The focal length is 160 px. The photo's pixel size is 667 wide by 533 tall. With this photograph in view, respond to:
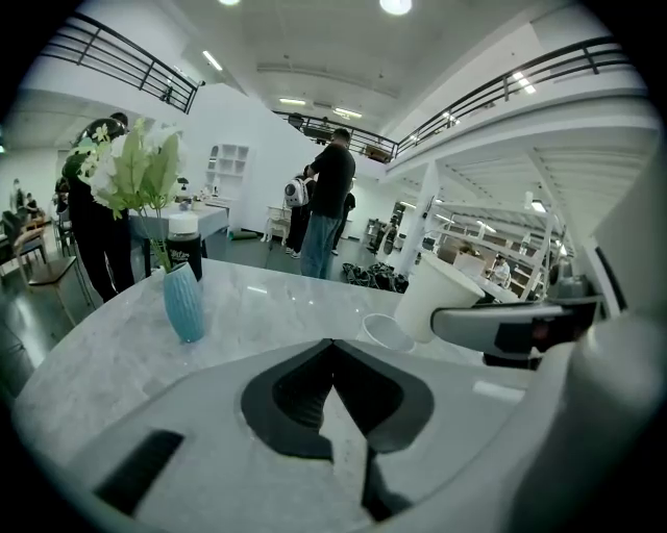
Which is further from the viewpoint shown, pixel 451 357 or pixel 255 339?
pixel 451 357

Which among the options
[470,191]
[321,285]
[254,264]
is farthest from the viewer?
[470,191]

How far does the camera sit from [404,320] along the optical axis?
146 millimetres

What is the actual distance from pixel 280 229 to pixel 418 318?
3.180 m

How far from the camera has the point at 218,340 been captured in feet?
0.688

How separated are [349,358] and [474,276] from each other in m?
2.243

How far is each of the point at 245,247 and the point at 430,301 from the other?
9.673ft

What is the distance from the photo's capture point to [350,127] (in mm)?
3936

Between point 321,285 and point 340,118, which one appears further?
point 340,118

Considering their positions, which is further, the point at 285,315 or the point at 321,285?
the point at 321,285

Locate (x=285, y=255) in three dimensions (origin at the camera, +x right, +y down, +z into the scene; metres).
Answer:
(-0.852, -0.129, 2.677)

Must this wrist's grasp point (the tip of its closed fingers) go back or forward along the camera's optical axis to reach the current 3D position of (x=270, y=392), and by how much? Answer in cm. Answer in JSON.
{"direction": "back", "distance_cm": 6.2}

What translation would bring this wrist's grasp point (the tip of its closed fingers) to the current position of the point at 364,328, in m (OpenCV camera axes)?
(0.029, 0.027, 0.072)

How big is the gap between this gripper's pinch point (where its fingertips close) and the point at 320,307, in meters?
0.279

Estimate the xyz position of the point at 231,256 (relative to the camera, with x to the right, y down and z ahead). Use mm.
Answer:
(-1501, -93, 2086)

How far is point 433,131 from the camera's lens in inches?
101.30

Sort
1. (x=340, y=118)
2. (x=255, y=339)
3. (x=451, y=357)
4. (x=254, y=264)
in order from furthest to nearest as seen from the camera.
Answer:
(x=340, y=118) > (x=254, y=264) > (x=451, y=357) > (x=255, y=339)

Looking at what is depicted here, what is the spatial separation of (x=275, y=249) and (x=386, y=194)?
4248 millimetres

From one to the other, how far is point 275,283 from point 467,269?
211.2 cm

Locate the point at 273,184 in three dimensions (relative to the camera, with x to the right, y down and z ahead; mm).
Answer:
(-1248, -1622, 2953)

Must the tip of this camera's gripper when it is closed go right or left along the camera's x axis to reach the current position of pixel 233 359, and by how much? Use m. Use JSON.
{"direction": "left", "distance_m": 0.158}

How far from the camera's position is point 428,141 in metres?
2.316

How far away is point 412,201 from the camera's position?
5.158 m

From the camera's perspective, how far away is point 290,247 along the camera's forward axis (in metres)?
2.849

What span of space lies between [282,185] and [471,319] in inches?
139.92

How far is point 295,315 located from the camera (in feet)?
1.078

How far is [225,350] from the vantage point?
20.0cm
